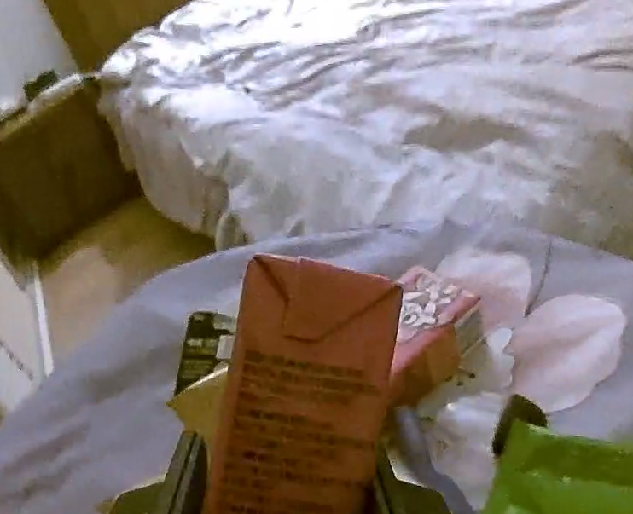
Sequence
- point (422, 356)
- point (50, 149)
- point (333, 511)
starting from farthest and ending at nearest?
point (50, 149)
point (422, 356)
point (333, 511)

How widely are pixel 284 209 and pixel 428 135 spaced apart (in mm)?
209

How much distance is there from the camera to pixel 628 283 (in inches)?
10.57

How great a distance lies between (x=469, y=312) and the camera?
268 mm

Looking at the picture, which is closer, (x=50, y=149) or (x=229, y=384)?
(x=229, y=384)

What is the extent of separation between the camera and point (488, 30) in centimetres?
99.2

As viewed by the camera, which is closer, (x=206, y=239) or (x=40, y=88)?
(x=206, y=239)

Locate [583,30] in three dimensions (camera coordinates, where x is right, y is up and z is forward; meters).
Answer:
(0.510, 0.443, 0.849)

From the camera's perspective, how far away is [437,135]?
63.9 centimetres

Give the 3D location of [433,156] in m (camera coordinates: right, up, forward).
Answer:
(0.138, 0.120, 0.607)

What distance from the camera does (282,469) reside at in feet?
0.316

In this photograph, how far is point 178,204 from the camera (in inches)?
53.99

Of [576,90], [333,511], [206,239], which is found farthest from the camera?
[206,239]

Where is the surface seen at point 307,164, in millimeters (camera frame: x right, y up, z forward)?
(-10, 111, 628)

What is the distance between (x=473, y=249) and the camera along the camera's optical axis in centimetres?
33.5

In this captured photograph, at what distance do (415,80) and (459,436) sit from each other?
24.96 inches

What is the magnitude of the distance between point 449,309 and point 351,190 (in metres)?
0.321

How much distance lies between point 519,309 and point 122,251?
1.609 metres

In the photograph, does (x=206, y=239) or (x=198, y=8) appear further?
(x=198, y=8)

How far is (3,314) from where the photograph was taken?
4.055 feet

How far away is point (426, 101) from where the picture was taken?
27.12 inches

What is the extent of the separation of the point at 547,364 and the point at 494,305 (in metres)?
0.053

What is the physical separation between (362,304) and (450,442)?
0.530 feet
